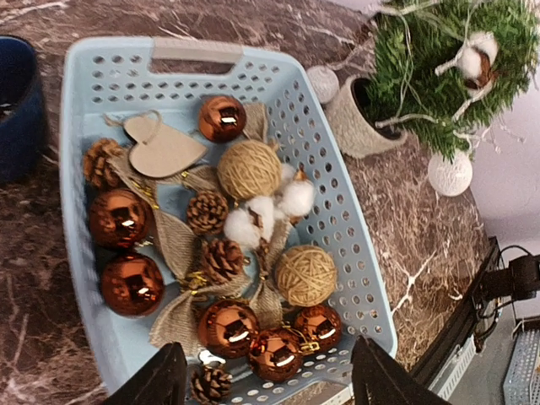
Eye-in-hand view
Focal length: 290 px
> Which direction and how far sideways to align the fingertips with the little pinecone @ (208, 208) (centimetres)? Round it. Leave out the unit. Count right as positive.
-5
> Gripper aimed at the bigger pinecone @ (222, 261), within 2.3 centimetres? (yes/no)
No.
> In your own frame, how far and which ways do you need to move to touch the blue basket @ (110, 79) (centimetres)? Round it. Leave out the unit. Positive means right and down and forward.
[-13, -10, 16]
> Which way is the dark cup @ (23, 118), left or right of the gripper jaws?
left
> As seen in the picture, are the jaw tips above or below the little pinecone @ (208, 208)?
Below.
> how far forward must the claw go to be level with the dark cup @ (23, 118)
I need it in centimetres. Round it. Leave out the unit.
8
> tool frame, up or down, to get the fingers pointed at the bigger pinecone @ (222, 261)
down
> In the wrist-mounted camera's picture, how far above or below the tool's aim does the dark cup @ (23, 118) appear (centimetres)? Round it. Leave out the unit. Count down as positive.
-8
